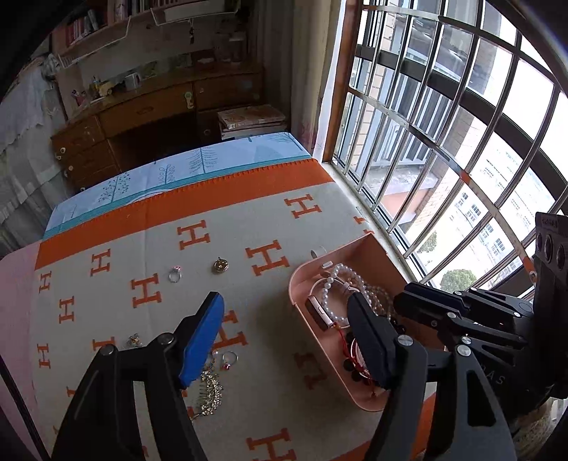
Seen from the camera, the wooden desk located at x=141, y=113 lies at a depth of 0.740 meters.
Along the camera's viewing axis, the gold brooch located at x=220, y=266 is 0.272 meters out.
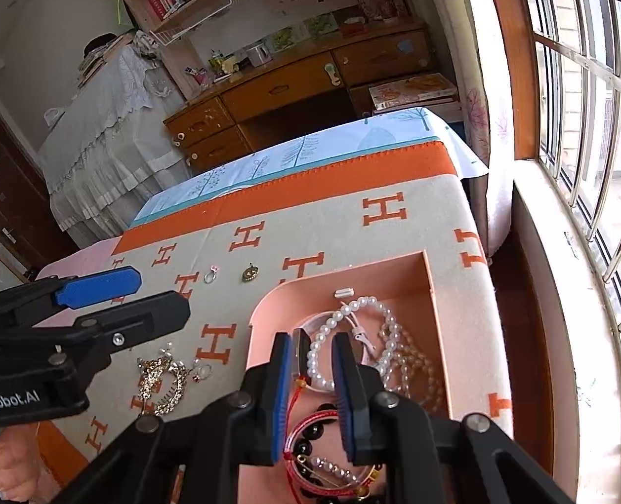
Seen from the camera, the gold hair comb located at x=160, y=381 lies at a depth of 0.277 meters.
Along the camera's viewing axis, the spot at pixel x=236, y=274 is 0.342 meters out.
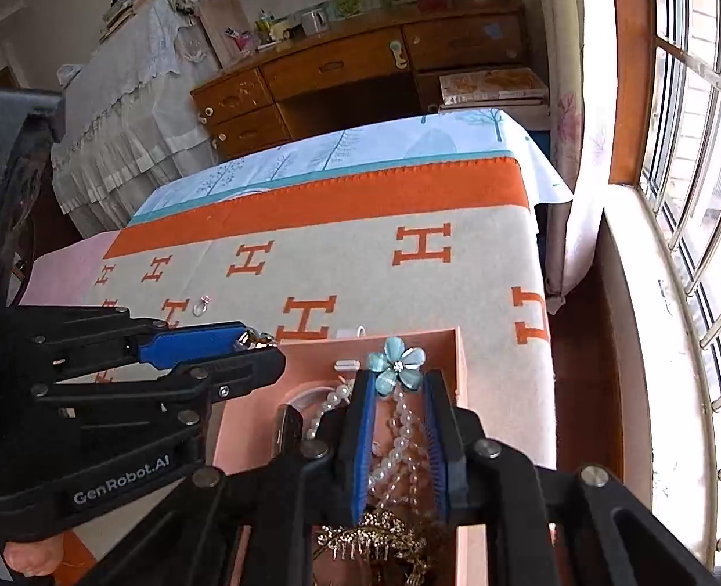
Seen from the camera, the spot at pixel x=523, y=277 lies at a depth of 0.227 meters.
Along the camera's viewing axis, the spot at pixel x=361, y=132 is 0.454 meters out.
